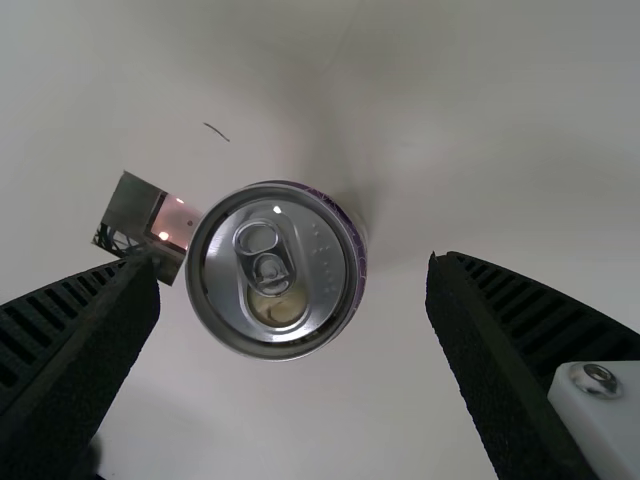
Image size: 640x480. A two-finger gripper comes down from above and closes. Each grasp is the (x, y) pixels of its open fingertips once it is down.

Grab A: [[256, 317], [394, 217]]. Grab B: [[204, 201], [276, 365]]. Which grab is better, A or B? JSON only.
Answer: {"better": "B", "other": "finger_hits_object"}

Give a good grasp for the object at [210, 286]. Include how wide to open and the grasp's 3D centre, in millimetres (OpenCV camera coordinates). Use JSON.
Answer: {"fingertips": [[309, 170], [323, 351]], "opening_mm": 90, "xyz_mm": [-2, 11, 194]}

